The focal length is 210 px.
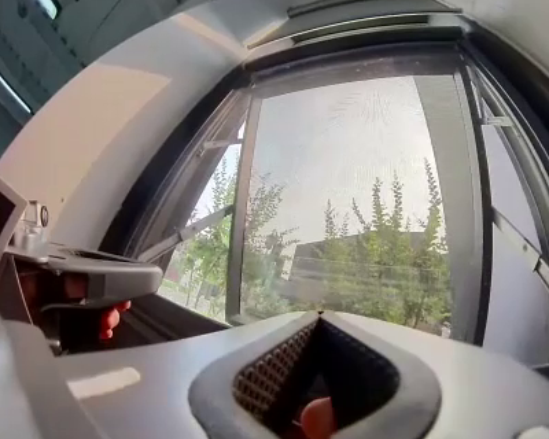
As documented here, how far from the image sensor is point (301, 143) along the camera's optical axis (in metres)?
0.588

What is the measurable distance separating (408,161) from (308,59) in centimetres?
42.6

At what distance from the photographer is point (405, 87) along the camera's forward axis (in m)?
0.449

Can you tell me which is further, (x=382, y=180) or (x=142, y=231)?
(x=382, y=180)

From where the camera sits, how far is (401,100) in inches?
17.90

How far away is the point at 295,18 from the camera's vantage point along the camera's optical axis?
79.5 cm

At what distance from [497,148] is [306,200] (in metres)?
0.483

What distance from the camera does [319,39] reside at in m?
0.504

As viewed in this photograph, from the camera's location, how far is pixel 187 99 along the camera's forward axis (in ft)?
1.619

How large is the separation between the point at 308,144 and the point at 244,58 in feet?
1.412

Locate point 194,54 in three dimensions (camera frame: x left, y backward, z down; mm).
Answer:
(238, -472, -438)

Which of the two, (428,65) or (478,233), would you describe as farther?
(428,65)

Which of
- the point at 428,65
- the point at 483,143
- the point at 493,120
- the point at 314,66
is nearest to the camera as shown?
the point at 493,120

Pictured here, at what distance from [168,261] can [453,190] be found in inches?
27.57

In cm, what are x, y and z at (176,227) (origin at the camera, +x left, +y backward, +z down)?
(23.9, -50.2, 1.9)

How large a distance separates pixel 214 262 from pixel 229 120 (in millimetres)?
424

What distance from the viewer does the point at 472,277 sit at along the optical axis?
0.318 m

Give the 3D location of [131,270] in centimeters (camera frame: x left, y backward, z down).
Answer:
(11.0, -14.8, 3.9)

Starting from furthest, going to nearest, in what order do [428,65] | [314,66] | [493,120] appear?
1. [314,66]
2. [428,65]
3. [493,120]

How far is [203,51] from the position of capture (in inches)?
19.53

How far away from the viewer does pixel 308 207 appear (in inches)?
22.17

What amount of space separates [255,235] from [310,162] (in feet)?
0.880

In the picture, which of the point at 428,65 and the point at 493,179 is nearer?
the point at 493,179
